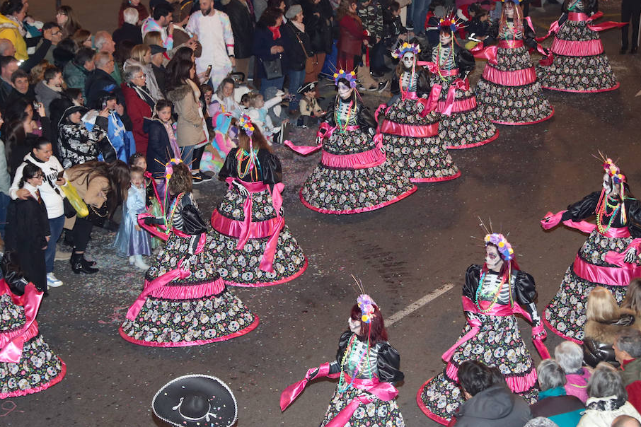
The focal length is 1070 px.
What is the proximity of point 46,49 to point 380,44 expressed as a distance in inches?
215

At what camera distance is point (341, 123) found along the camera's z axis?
1337 cm

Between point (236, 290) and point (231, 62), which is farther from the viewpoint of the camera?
point (231, 62)

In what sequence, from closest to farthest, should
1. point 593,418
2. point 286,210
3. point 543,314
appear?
point 593,418, point 543,314, point 286,210

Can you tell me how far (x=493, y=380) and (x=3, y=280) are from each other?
468 cm

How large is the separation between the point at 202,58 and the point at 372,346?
8.42 m

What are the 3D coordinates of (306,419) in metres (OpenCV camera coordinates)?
(-0.12, 1.88, 9.84)

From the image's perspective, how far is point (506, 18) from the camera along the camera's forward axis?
52.1ft

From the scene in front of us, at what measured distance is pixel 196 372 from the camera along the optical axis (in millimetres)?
10389

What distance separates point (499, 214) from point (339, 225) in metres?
2.07

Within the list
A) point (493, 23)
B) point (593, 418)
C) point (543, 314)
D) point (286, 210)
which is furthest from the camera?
point (493, 23)

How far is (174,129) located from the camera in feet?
45.9

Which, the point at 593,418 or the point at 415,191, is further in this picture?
the point at 415,191

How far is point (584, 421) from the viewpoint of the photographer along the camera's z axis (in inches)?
285

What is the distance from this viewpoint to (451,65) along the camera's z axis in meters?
15.2

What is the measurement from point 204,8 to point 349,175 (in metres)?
3.70

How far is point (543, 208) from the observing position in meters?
13.8

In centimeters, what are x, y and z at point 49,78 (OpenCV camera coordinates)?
(-328, -164, 1303)

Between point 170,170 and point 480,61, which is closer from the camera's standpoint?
point 170,170

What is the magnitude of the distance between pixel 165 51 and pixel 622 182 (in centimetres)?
748

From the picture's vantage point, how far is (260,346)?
35.8 feet

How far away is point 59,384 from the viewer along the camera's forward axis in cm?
1033

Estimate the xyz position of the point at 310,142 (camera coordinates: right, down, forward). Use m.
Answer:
(-0.15, -1.06, 15.94)
